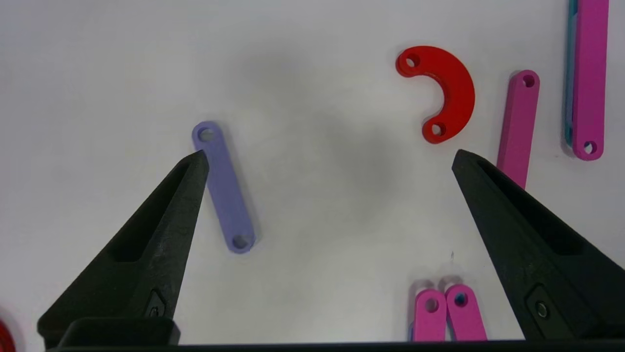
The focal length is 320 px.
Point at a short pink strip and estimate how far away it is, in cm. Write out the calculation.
Position in the image: (517, 127)
Opposite edges: (502, 126), (533, 130)
Apparent span = √((533 - 502)² + (130 - 126)²) = 31 px
Real span ≈ 2.1 cm
Distance from the camera = focal length · real span / apparent span = 320 · 2.1 / 31 = 21.7 cm
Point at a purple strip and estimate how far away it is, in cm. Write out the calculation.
Position in the image: (224, 187)
Opposite edges: (202, 121), (245, 252)
Apparent span = √((245 - 202)² + (252 - 121)²) = 138 px
Real span ≈ 8.8 cm
Distance from the camera = focal length · real span / apparent span = 320 · 8.8 / 138 = 20.4 cm
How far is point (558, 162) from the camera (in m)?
0.224
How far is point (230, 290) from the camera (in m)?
0.203
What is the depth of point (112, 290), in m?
0.067
